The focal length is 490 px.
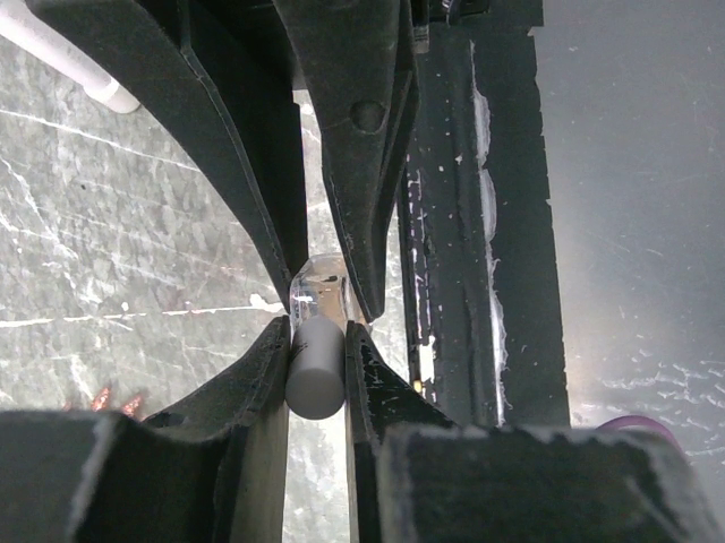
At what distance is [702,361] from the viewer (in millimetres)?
397

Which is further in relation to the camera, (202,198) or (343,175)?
(202,198)

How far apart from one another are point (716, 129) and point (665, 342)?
6.95 inches

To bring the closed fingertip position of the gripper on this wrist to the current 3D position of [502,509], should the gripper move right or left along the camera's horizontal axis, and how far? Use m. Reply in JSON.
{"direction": "right", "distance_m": 0.021}

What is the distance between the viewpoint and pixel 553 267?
407 millimetres

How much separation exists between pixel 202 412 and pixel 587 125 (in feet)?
1.374

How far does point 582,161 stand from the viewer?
0.409 metres

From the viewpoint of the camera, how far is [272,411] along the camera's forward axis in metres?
0.083

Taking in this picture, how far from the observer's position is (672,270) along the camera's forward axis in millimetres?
401

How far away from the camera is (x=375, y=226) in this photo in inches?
5.43

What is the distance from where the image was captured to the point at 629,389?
0.400 m

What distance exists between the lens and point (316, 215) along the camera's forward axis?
430 millimetres

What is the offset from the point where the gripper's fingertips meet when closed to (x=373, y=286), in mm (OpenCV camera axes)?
(15, -13, 8)

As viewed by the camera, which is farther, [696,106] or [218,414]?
[696,106]

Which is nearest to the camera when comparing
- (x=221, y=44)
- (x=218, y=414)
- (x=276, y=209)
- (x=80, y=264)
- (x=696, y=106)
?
(x=218, y=414)

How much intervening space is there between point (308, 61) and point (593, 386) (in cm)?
39.0

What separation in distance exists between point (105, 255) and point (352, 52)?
42.4cm

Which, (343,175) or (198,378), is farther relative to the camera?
(198,378)

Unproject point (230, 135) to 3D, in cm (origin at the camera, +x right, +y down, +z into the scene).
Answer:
(-3.1, -3.2, 11.3)

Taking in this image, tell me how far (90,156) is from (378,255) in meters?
0.412

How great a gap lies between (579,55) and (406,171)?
0.561 ft

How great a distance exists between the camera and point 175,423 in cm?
7.2

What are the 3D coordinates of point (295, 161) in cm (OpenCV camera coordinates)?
(-2.0, -3.3, 14.4)

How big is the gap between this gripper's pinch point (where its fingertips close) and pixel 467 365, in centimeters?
28.9

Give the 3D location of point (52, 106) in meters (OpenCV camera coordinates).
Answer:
(-0.297, -0.158, 0.454)

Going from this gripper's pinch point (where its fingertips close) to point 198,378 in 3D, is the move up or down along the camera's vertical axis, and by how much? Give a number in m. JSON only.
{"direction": "down", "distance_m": 0.078}

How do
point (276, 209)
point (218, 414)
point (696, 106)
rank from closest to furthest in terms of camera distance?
1. point (218, 414)
2. point (276, 209)
3. point (696, 106)
